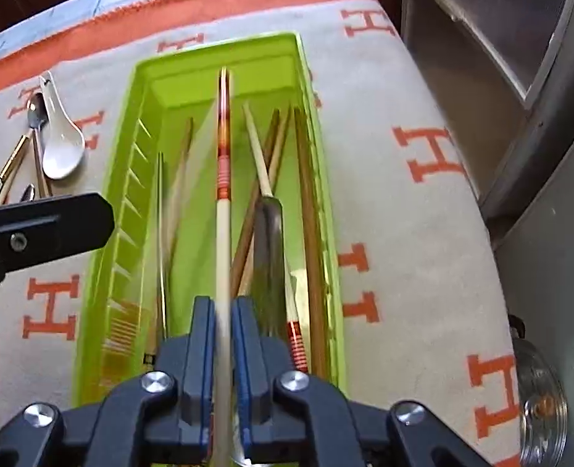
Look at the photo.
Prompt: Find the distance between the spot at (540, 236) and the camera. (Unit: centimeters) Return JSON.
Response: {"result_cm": 57.2}

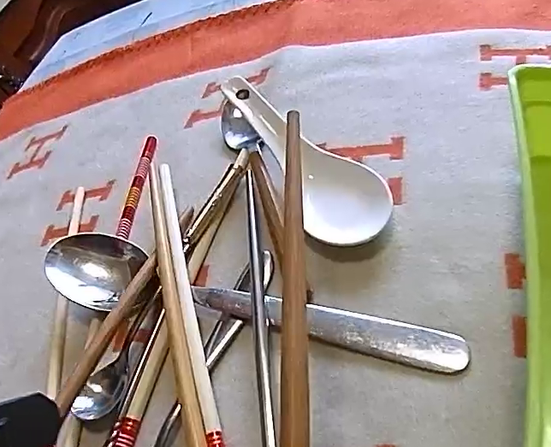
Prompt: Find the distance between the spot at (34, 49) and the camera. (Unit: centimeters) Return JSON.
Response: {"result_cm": 70.1}

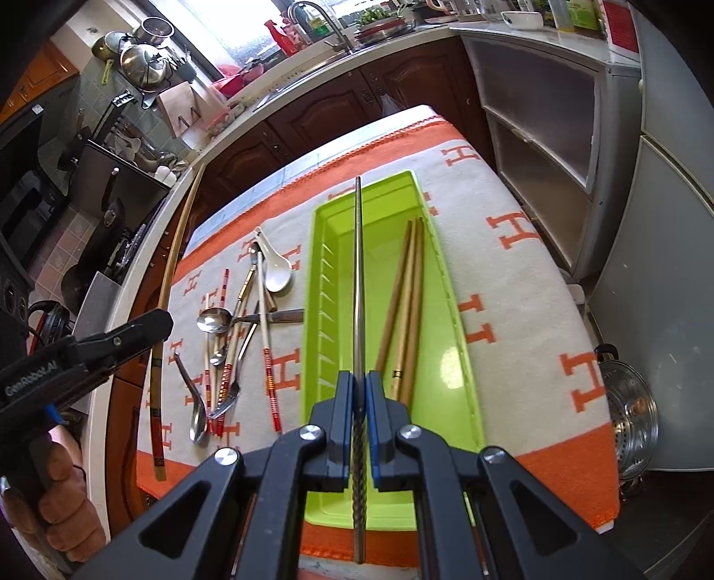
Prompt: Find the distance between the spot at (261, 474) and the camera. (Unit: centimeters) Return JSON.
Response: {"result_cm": 6.5}

